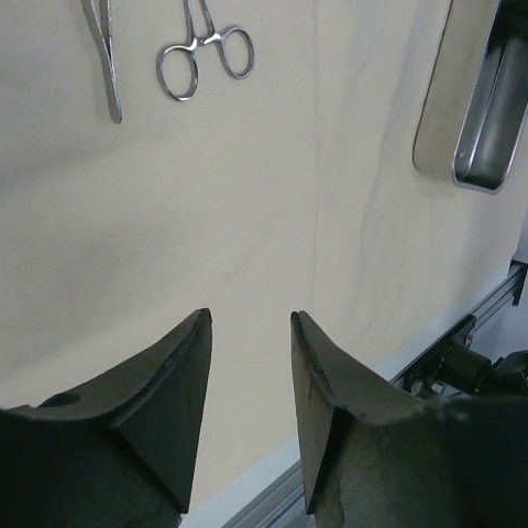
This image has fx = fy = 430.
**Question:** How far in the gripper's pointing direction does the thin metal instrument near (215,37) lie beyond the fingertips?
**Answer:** Ignoring sideways offset, the thin metal instrument near (215,37) is ahead of the fingertips along the tool axis by 0.169 m.

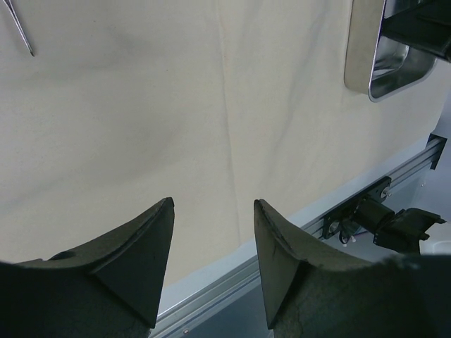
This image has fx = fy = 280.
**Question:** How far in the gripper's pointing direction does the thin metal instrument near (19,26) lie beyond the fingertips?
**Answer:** Ignoring sideways offset, the thin metal instrument near (19,26) is ahead of the fingertips along the tool axis by 0.107 m.

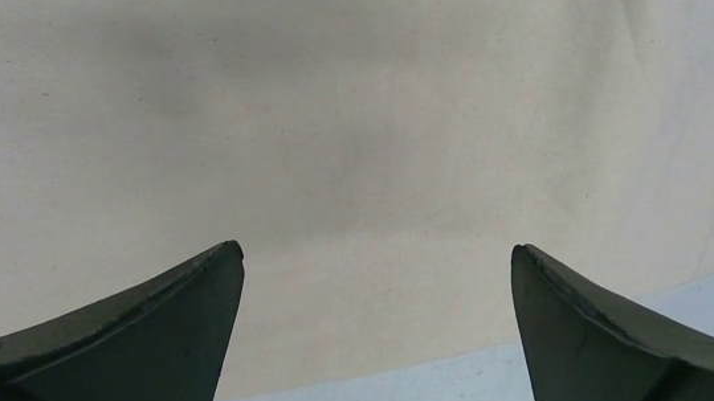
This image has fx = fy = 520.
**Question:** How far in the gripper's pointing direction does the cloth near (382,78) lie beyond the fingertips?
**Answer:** Ignoring sideways offset, the cloth near (382,78) is ahead of the fingertips along the tool axis by 0.095 m.

